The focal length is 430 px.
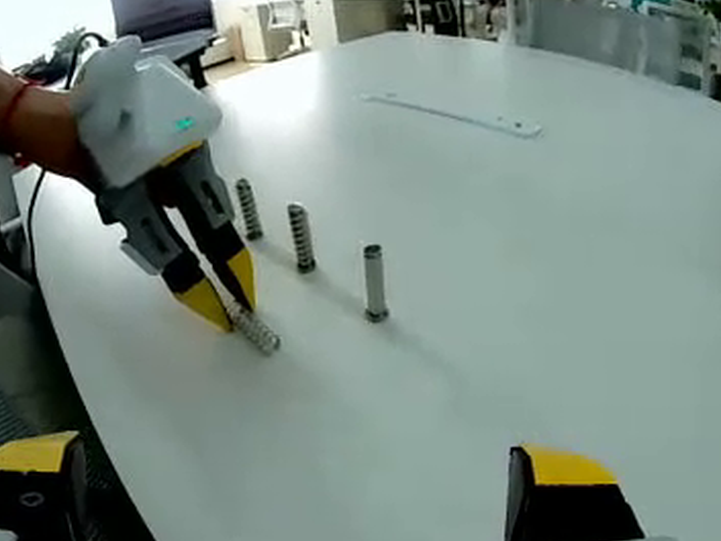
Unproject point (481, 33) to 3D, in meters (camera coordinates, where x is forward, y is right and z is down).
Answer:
(4.023, 1.385, -2.466)

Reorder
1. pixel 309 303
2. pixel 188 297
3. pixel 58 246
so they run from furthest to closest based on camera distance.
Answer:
pixel 58 246 → pixel 309 303 → pixel 188 297

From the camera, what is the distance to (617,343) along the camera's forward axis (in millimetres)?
268

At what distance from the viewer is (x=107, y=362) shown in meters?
0.281

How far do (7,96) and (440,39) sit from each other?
115.9cm

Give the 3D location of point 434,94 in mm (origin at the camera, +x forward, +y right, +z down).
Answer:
(693, 134, -295)

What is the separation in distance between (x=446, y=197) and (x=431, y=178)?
0.133 feet

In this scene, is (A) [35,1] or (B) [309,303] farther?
(A) [35,1]

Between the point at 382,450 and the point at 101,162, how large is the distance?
0.728ft

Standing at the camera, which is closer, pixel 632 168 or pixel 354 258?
pixel 354 258

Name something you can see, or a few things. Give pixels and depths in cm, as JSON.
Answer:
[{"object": "end pin", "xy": [248, 209], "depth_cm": 37.4}, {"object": "bare pin", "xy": [374, 282], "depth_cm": 28.8}, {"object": "spring", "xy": [256, 329], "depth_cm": 29.4}]

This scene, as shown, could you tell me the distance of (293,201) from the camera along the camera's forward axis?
44.3 centimetres

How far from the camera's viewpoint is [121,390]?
0.854 feet

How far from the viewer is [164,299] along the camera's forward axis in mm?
335

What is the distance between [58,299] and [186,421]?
0.699 feet

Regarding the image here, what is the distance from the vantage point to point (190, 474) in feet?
0.706

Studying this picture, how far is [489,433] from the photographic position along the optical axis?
230 mm

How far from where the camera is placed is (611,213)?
0.389 meters
